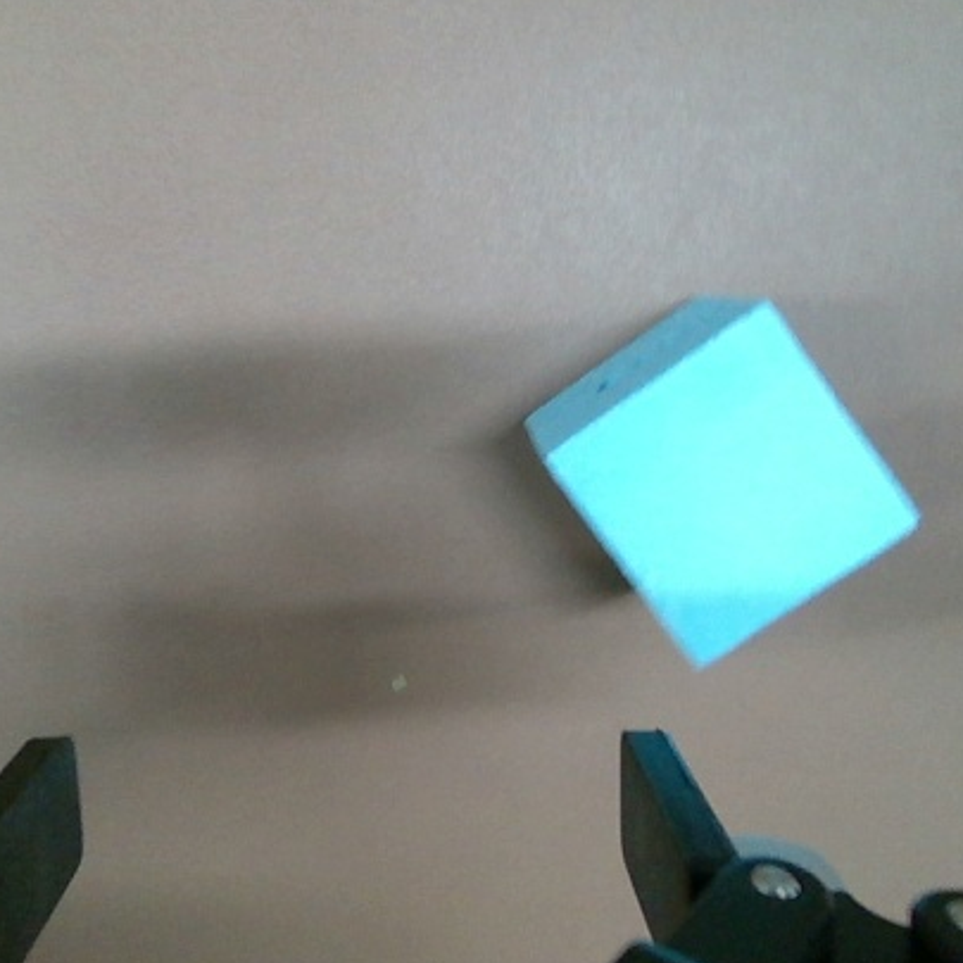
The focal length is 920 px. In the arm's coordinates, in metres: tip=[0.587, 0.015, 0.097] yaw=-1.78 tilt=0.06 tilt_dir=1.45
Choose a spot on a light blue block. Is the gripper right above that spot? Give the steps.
Light blue block: pixel (724, 474)
Spot straight below the gripper: (392, 574)
Offset right in the picture: about 0.078 m
Offset up in the picture: about 0.039 m
Picture right, in the arm's axes = (cos(yaw), sin(yaw)) = (cos(-1.78), sin(-1.78)) = (-0.208, -0.978)
Picture up, in the arm's axes = (-sin(yaw), cos(yaw)) = (0.978, -0.208)
Move = offset right * picture right + offset up * picture up = 0.078 * (-0.208, -0.978) + 0.039 * (0.978, -0.208) = (0.022, -0.084) m
Goal = tip + move = (0.587, 0.015) + (0.022, -0.084) = (0.609, -0.069) m
Distance to move = sqrt(0.022^2 + (-0.084)^2) = 0.087 m
Lined up (within 0.02 m)? 0.087 >= 0.02, so no
